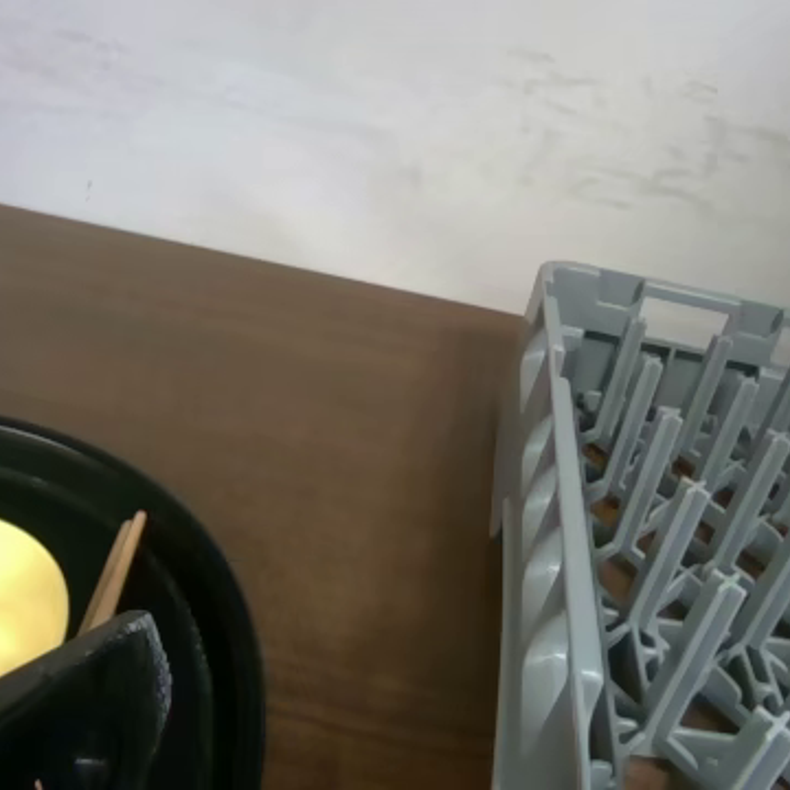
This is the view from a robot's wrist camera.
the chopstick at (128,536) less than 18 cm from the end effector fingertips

No.

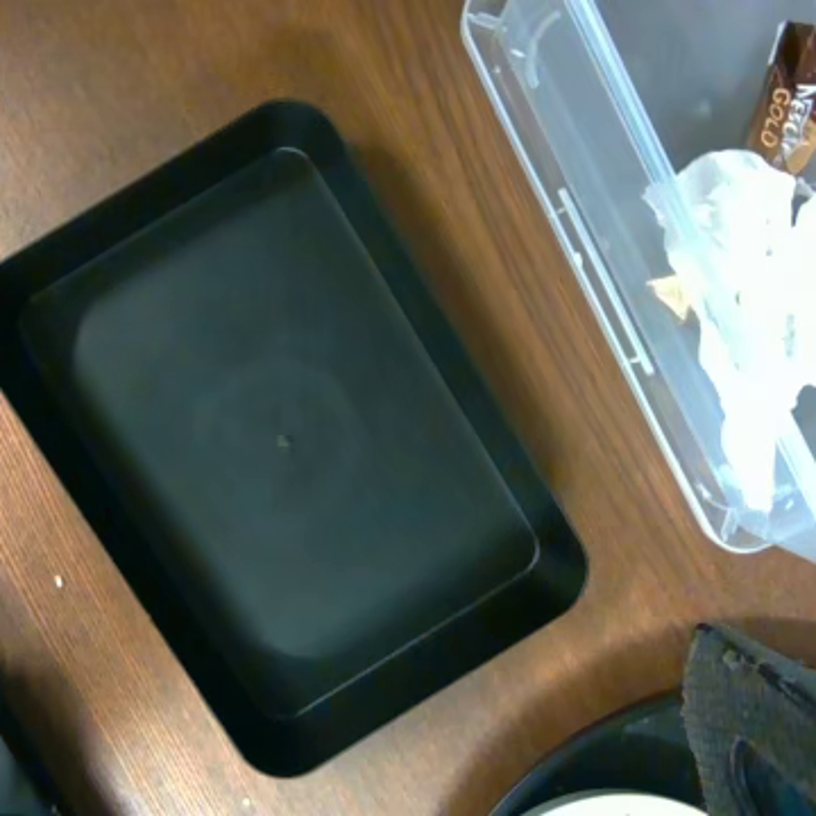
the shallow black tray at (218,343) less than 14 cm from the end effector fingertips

No.

